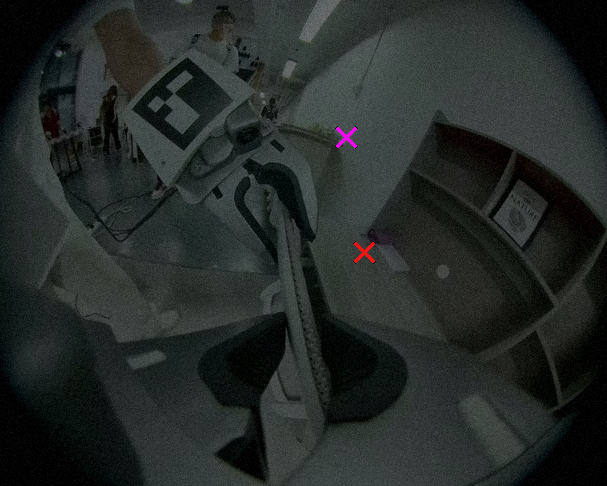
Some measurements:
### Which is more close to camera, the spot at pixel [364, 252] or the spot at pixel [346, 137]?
spot at pixel [364, 252]

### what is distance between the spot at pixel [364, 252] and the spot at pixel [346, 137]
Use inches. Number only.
42.8

